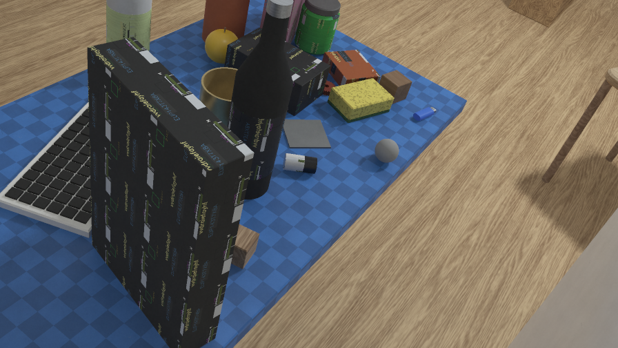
Input: What is the distance between the camera and the jar seen at column 317, row 25?
Output: ~1187mm
Input: Does the camera see the bottle seen at column 263, row 97 at a greater distance than the plug seen at column 424, row 113? Yes or no?
Output: No
Input: So how far away from us is the box seen at column 163, row 190 in this picture?
Output: ~574mm
Input: In terms of distance to the camera, which is greater: the spot at pixel column 528, row 90 or the spot at pixel column 293, row 70?
Output: The spot at pixel column 528, row 90
Input: Work out how far the spot at pixel column 239, row 75 is from the camera's viewpoint.
Output: ~787mm
Input: Distance of the spot at pixel column 35, row 85 from the lens?
Output: ~1984mm
